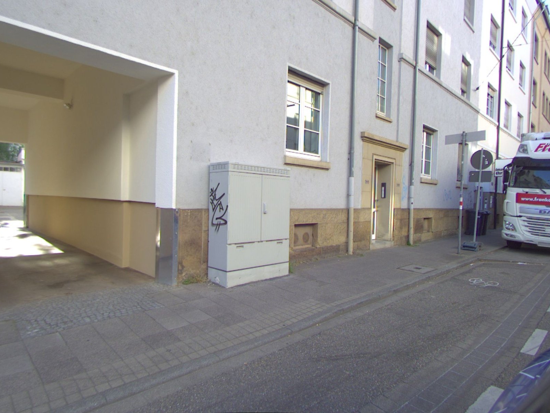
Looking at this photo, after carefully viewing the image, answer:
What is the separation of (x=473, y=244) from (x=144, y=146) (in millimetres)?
9589

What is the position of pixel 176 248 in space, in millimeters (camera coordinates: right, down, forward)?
(-1474, 603, 5071)

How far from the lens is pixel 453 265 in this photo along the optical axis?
766 centimetres

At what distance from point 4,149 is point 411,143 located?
41753mm

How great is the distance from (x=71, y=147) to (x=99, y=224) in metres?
2.55

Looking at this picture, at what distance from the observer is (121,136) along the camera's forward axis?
19.8 feet

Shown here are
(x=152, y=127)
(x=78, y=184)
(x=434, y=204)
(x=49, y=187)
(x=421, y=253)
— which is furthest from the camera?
(x=434, y=204)

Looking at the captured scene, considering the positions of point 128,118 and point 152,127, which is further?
point 128,118

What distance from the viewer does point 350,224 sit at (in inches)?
330

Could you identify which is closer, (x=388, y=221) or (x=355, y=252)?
(x=355, y=252)

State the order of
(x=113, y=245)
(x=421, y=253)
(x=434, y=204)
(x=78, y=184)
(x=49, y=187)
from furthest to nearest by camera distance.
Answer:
(x=434, y=204)
(x=49, y=187)
(x=421, y=253)
(x=78, y=184)
(x=113, y=245)

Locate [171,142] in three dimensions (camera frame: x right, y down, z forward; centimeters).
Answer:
(-155, -93, 502)

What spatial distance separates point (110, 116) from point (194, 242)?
3137 mm

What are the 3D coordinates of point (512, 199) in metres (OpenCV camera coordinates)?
(7.49, -0.22, 11.20)

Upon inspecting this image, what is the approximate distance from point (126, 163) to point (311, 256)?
4147 mm

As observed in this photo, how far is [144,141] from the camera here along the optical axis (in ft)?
18.6

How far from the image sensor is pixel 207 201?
549 cm

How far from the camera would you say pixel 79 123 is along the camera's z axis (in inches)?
304

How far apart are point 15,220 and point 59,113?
8256 mm

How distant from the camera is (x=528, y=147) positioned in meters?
11.3

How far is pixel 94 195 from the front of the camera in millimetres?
7058

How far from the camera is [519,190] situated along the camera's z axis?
1110 centimetres

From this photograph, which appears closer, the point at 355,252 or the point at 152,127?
the point at 152,127
